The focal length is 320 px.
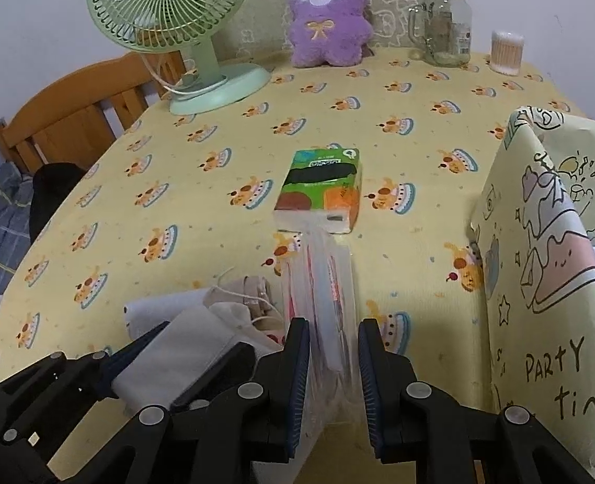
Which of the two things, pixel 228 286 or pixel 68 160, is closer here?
pixel 228 286

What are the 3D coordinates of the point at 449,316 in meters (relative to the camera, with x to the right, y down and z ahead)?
(0.084, 0.042, 0.161)

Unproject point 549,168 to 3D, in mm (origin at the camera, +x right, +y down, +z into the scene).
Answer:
(86, -27, 85)

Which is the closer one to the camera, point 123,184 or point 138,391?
point 138,391

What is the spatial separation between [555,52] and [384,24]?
364mm

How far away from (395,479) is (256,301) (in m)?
0.122

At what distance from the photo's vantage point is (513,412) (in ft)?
0.197

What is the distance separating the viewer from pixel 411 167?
0.255 metres

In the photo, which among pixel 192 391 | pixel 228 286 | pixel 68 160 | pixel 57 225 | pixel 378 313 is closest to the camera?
pixel 192 391

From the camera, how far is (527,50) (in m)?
0.433

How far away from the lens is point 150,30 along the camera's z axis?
1.004ft

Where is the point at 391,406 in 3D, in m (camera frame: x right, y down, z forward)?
(0.023, 0.042, 0.072)

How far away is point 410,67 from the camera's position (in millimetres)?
431

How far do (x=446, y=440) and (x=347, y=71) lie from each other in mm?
495

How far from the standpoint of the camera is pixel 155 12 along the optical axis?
28.6 cm

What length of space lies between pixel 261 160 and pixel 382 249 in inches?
6.24

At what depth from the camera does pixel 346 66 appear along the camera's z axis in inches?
18.24

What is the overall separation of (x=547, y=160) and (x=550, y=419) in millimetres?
88

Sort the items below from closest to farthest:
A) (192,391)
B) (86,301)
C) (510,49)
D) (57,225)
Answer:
(192,391), (86,301), (57,225), (510,49)

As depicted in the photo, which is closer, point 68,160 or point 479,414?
point 479,414

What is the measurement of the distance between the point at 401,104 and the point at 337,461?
1.166ft

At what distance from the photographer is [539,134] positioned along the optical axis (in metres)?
0.114

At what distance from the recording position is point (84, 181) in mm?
378
